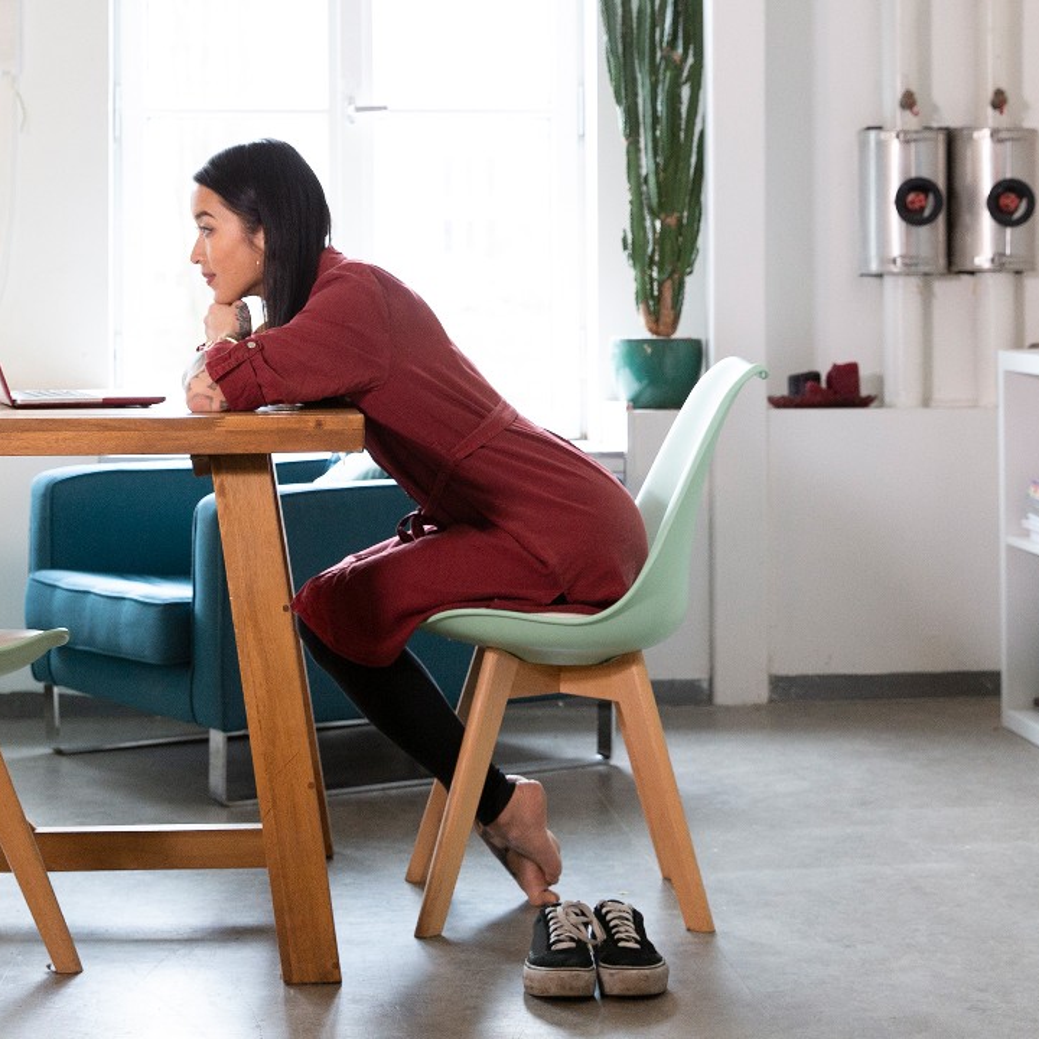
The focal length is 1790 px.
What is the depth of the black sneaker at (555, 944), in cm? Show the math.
Edge pixels: (563, 901), (563, 999)
Physical span parallel to the image plane ≈ 14.3 cm
Span in pixels = 999 − 901 = 98 px
Depth = focal length × physical span / span in pixels = 1790 × 14.3 / 98 = 261.2 cm
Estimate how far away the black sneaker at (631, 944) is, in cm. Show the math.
Edge pixels: (625, 901), (625, 998)
Physical span parallel to the image plane ≈ 13.9 cm
Span in pixels = 998 − 901 = 97 px
Depth = focal length × physical span / span in pixels = 1790 × 13.9 / 97 = 256.5 cm
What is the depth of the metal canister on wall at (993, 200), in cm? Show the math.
Edge pixels: (995, 126), (995, 273)
Physical span parallel to the image plane ≈ 39.7 cm
Span in pixels = 273 − 126 = 147 px
Depth = focal length × physical span / span in pixels = 1790 × 39.7 / 147 = 483.4 cm
